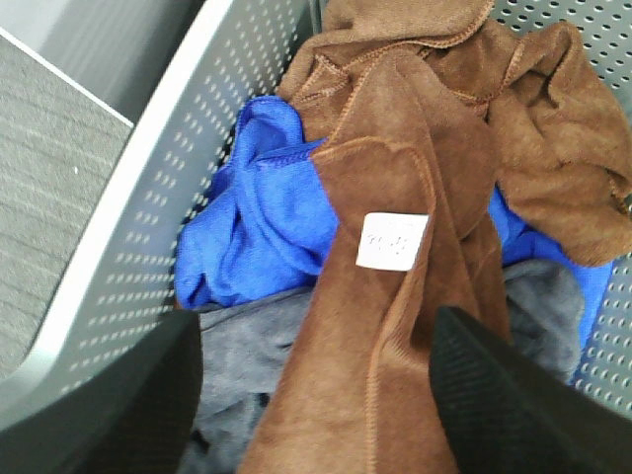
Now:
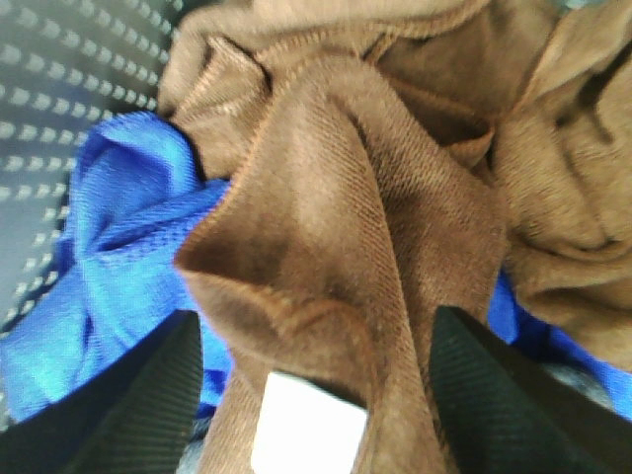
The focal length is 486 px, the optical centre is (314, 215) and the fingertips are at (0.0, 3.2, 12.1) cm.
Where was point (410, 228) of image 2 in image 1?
[443, 152]
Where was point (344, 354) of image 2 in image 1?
[414, 186]
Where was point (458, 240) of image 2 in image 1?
[471, 156]
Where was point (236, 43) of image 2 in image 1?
[330, 60]
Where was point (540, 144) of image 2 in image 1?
[516, 109]
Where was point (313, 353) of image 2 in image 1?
[395, 188]
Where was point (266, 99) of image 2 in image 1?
[351, 86]
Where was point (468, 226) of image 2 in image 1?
[477, 148]
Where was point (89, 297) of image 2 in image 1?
[244, 197]
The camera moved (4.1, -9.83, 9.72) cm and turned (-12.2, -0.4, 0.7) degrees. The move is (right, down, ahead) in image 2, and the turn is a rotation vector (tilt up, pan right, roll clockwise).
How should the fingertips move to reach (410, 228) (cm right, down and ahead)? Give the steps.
In image 1: (443, 152)
Lens distortion: small
Corrected for the turn = (443, 152) rotated by (12.2, 0.4, -0.7) degrees = (452, 40)
Parallax in y = 40 - 228 = -188 px
Pixels from centre = 40 - 215 = -175 px
Depth = (focal length * move down - pixels from centre * move ahead) / parallax = (486 * (-9.83) - (-175) * 9.72) / (-188) = (-4777.38 - (-1701)) / (-188) = -3076.38 / (-188) = 16.4 cm
Right of the camera = (x - centre x) * depth / focal length = (410 - 314) * 16.4 / 486 = 3.2 cm
Down from the camera = (y - centre y) * depth / focal length = (228 - 215) * 16.4 / 486 = 0.4 cm
Offset = (right, down, depth) - fingertips = (3.2, 0.4, 16.4) - (0.0, 3.2, 12.1) = (3.2, -2.8, 4.3) cm
If I closed now, would that point be between the fingertips? no
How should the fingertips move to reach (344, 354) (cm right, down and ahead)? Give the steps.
In image 1: (414, 186)
Lens distortion: small
Corrected for the turn = (414, 186) rotated by (12.2, 0.4, -0.7) degrees = (420, 78)
Parallax in y = 78 - 354 = -276 px
Pixels from centre = 78 - 215 = -137 px
Depth = (focal length * move down - pixels from centre * move ahead) / parallax = (486 * (-9.83) - (-137) * 9.72) / (-276) = (-4777.38 - (-1331.64)) / (-276) = -3445.74 / (-276) = 12.5 cm
Right of the camera = (x - centre x) * depth / focal length = (344 - 314) * 12.5 / 486 = 0.8 cm
Down from the camera = (y - centre y) * depth / focal length = (354 - 215) * 12.5 / 486 = 3.6 cm
Offset = (right, down, depth) - fingertips = (0.8, 3.6, 12.5) - (0.0, 3.2, 12.1) = (0.8, 0.4, 0.4) cm
If I closed now, would that point be between the fingertips? yes
